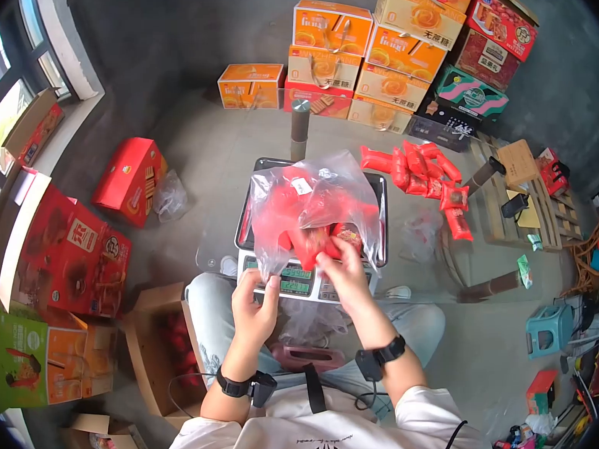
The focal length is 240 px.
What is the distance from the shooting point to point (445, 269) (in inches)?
41.24

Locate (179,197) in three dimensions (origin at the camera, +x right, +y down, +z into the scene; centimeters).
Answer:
(-60.8, -13.3, 107.8)

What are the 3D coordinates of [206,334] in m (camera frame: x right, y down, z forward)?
(-0.217, 0.261, 0.479)

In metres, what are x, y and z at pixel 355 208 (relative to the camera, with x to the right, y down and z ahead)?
(0.106, -0.030, 0.435)

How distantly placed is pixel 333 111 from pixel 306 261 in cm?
128.2

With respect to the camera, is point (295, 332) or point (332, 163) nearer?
point (332, 163)

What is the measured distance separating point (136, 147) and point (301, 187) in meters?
1.018

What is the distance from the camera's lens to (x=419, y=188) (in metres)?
0.675

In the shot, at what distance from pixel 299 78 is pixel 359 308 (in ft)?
4.273

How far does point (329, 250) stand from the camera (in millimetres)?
423

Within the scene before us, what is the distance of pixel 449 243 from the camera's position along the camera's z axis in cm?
113.0

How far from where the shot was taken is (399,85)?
42.70 inches

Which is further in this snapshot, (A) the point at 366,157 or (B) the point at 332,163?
(A) the point at 366,157

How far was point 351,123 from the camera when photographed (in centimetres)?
145.2

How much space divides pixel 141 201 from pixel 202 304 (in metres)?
0.835

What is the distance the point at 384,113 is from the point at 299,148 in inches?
26.18

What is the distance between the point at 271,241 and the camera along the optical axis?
0.357 metres

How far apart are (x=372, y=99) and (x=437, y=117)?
47.1cm

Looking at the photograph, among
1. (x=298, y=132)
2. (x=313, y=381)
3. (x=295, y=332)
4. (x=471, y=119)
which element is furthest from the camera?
(x=471, y=119)

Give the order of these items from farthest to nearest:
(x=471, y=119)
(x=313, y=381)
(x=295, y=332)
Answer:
(x=471, y=119), (x=295, y=332), (x=313, y=381)

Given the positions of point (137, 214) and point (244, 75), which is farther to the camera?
point (244, 75)

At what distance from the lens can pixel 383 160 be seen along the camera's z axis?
70.4 centimetres

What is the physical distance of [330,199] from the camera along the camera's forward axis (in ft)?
1.376
